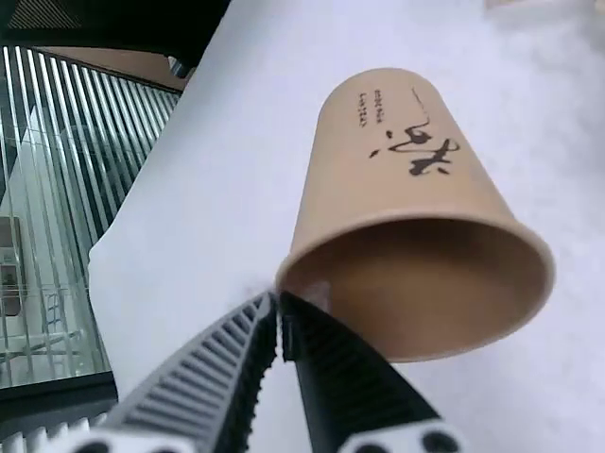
In terms of depth, which comes first from the camera: the spot at (388, 396) or the spot at (583, 373)? Tell me briefly.
The spot at (388, 396) is in front.
How far away does the spot at (177, 135) sit from the point where this was shot? Tell me briefly.
Its depth is about 18.7in.
I want to know how far the spot at (100, 376) is from the camera. Tell me briefly.
22.1in.
Where along the depth axis is the spot at (78, 371), counting from the camera? Tell me briefly.
Approximately 23.0in.
What is the Euclidean distance between the spot at (519, 420) and the spot at (583, 373)? Tell me briefly.
I'd say 1.7in.
